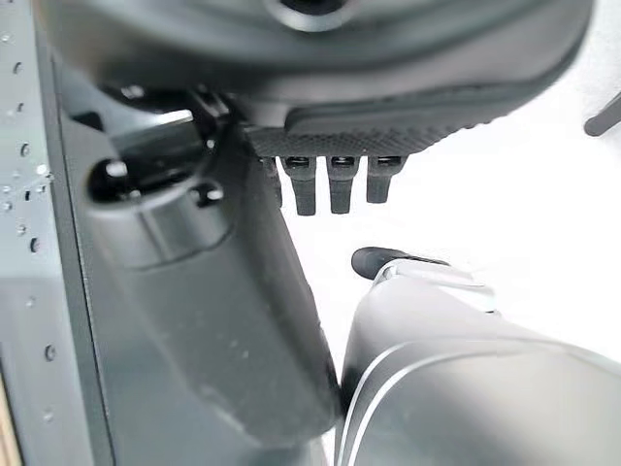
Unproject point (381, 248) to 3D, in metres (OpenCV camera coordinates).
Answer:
(0.144, 0.013, 0.576)

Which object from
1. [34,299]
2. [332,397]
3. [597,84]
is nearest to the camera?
[332,397]

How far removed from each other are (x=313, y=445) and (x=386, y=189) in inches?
4.42

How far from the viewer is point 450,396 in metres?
0.072

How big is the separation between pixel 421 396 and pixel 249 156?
2.81 inches

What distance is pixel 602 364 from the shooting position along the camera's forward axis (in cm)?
8.4

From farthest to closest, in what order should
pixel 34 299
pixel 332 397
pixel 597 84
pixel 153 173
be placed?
pixel 597 84
pixel 34 299
pixel 332 397
pixel 153 173

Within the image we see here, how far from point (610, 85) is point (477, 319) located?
2.445ft

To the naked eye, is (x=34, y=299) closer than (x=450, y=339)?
No

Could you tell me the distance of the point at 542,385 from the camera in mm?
74

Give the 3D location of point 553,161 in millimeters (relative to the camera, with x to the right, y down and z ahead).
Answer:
(453, -147, 540)

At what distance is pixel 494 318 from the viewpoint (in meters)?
0.104

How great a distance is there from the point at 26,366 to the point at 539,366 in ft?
0.994

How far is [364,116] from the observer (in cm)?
6.0

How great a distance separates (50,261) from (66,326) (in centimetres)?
5.5

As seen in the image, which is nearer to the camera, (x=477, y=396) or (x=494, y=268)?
(x=477, y=396)

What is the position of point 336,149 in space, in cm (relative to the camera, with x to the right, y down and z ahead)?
(0.8, -2.7, 8.6)

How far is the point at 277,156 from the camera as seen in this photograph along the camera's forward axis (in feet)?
0.318

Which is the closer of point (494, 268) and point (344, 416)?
point (344, 416)

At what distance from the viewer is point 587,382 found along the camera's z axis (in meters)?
0.077

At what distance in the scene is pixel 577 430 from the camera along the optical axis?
0.063 metres

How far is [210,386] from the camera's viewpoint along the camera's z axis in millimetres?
63

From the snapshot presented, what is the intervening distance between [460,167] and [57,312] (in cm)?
63.0
